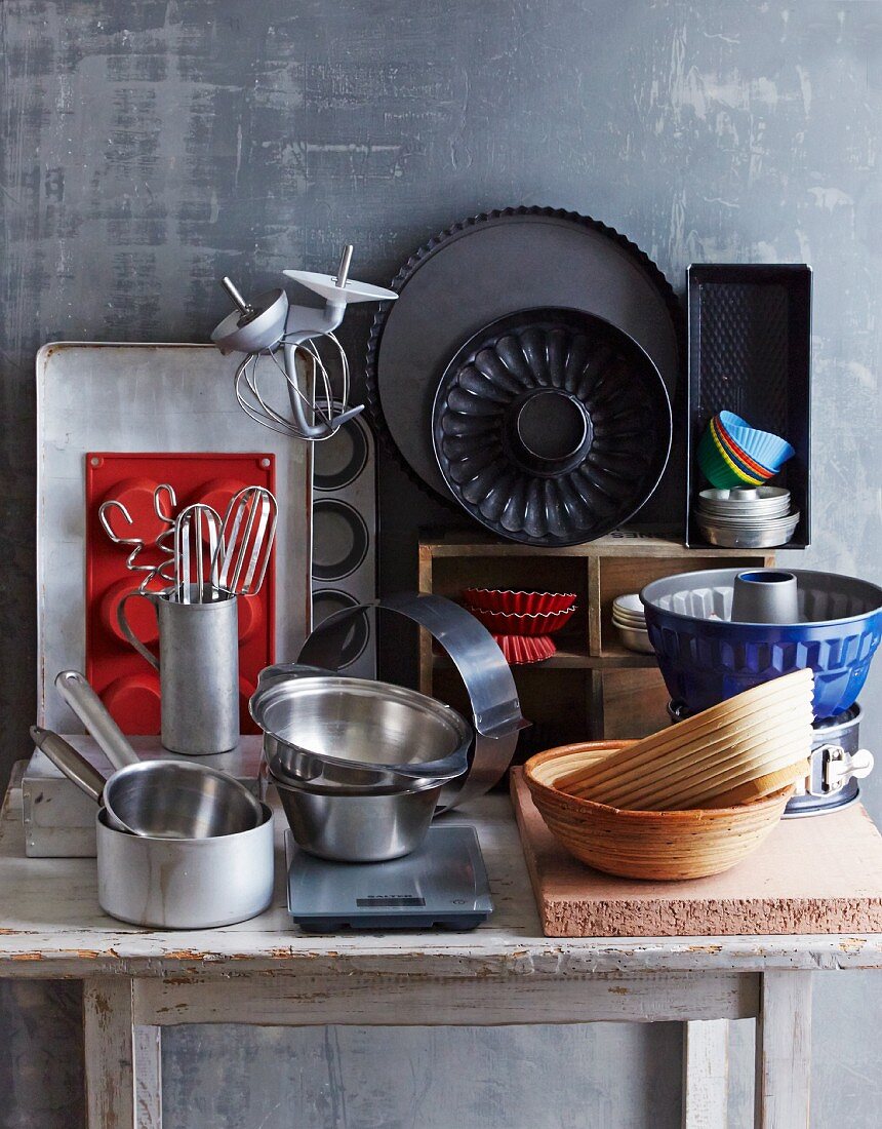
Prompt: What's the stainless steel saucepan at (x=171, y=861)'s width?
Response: About 14.9 cm

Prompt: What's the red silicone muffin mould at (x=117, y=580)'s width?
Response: About 19.7 cm

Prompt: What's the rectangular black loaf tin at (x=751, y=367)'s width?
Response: About 12.6 cm

